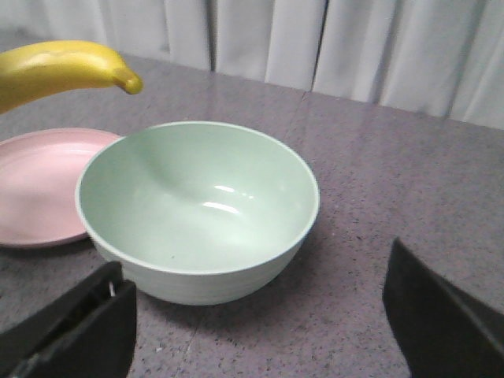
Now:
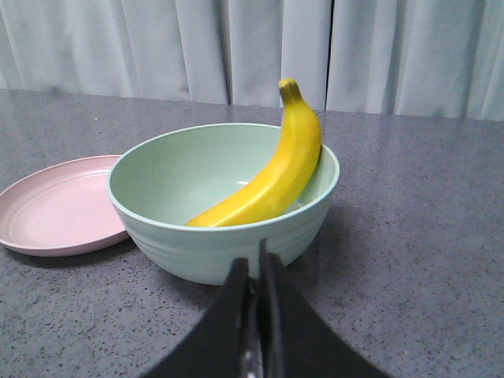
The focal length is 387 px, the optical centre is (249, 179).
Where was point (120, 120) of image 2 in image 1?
hidden
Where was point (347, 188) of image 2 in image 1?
[325, 192]
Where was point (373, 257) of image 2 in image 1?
[341, 277]
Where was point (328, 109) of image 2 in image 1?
[315, 90]
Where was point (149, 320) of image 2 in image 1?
hidden
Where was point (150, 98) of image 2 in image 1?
[127, 53]
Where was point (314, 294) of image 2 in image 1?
[280, 316]
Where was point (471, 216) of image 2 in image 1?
[438, 237]
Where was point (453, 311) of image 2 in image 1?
hidden
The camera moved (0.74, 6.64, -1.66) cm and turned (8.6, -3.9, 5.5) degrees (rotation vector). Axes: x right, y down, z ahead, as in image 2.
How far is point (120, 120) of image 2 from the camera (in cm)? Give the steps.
In image 1: hidden, so can't triangulate
Estimated depth ≈ 73.5 cm
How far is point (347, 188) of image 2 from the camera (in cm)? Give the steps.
In image 1: (325, 192)
Lens distortion: small
Corrected for the turn = (325, 192) rotated by (-8.6, 3.9, -5.5) degrees = (358, 243)
Disparity in y = 243 − 188 = 55 px
Pixels from centre = 243 − 179 = 64 px
Depth = (focal length × move down − pixels from centre × move ahead) ÷ disparity = (387 × 6.64 − 64 × (-1.66)) ÷ 55 = (2569.68 − (-106.24)) ÷ 55 = 2675.92 ÷ 55 = 48.7 cm
